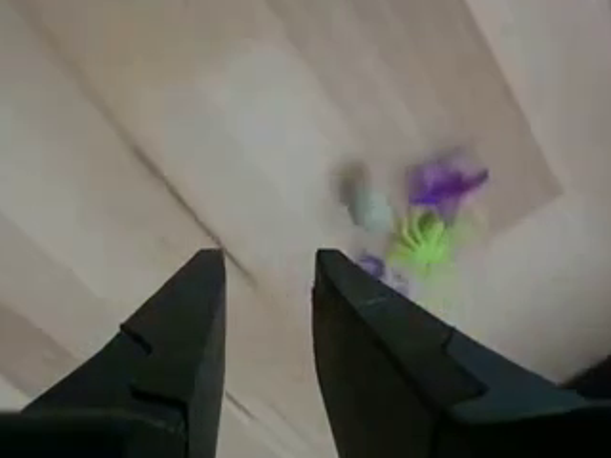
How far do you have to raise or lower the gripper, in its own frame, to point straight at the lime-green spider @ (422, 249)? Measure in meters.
Down by 0.034 m
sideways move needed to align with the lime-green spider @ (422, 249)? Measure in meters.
Right by 0.053 m
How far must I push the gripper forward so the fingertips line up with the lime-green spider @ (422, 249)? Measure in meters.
0.081 m
